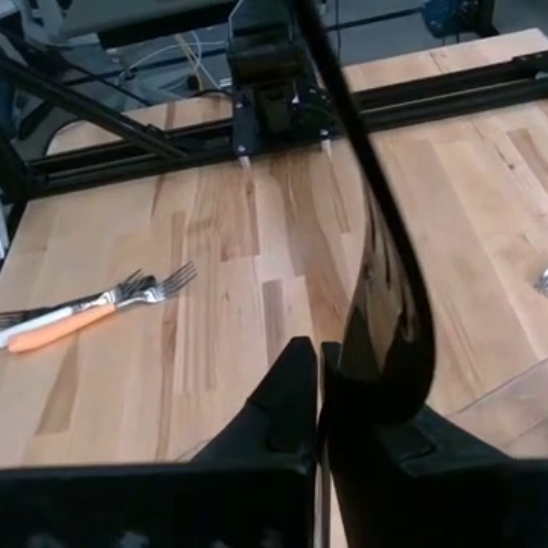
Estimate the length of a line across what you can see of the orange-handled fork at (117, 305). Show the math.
True span ≈ 20.2 cm
Opposite edges: (10, 350), (196, 273)
Span in the image = sqrt((196 - 10)^2 + (350 - 273)^2) = 201 px
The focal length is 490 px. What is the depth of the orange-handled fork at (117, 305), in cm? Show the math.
Distance from the camera = focal length * true span / span in the image = 490 * 20.2 / 201 = 49.2 cm
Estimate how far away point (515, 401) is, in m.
0.380
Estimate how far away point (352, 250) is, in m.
0.514
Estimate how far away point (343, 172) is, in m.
0.598
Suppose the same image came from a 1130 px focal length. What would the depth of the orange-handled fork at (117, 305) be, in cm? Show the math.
Distance from the camera = focal length * true span / span in the image = 1130 * 20.2 / 201 = 113.6 cm
